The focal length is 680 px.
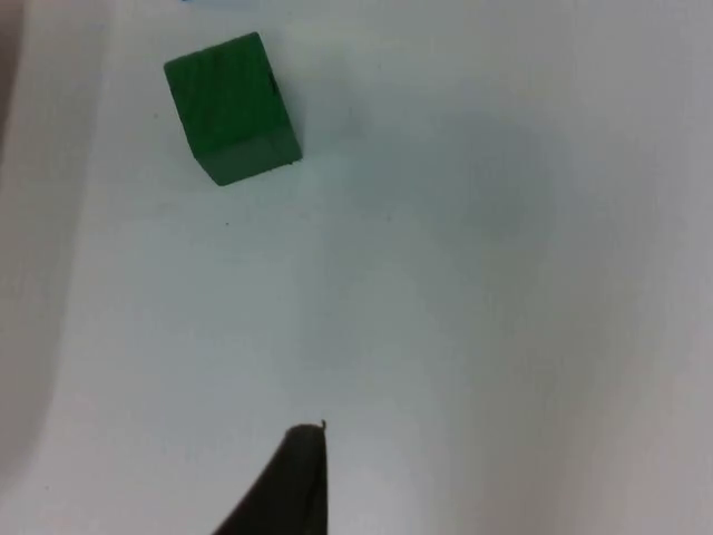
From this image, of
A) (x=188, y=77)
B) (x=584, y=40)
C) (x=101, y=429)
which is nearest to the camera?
(x=188, y=77)

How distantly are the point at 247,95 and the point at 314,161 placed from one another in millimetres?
58

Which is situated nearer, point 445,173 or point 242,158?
point 242,158

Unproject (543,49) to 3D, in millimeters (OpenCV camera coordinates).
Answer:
(103, -131, 376)

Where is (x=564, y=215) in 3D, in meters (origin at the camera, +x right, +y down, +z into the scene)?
(0.110, -0.038, 0.360)

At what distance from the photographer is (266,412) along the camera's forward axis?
34.9 cm

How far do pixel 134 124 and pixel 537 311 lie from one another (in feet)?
0.79

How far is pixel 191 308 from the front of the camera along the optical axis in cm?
36.0

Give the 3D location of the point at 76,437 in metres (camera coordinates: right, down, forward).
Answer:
(-0.143, 0.077, 0.352)

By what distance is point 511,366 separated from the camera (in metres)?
0.35

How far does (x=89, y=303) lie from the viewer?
0.36 meters

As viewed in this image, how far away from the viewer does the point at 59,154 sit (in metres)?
0.38

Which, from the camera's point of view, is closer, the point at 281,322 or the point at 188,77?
the point at 188,77

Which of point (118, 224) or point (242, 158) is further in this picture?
point (118, 224)

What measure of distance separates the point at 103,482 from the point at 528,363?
0.22 meters

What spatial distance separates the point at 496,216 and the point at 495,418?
105 millimetres

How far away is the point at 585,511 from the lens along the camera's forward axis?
0.34m

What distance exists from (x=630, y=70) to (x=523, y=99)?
60mm

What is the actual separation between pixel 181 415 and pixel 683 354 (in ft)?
0.84

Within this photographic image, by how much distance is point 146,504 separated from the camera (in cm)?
34.5

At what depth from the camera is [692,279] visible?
35.2cm

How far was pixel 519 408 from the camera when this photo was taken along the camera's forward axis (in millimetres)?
344

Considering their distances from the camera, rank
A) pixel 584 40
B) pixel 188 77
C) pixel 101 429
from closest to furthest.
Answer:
pixel 188 77 → pixel 101 429 → pixel 584 40
